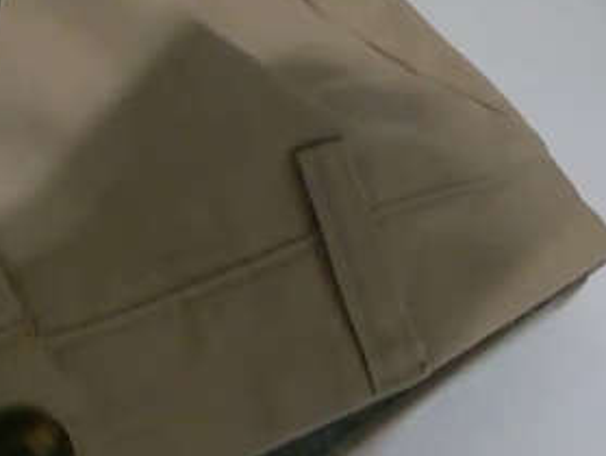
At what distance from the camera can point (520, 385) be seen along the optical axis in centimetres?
25.7

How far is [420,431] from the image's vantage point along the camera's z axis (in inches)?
8.98

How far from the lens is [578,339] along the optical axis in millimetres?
283

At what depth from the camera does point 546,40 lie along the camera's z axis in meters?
0.441
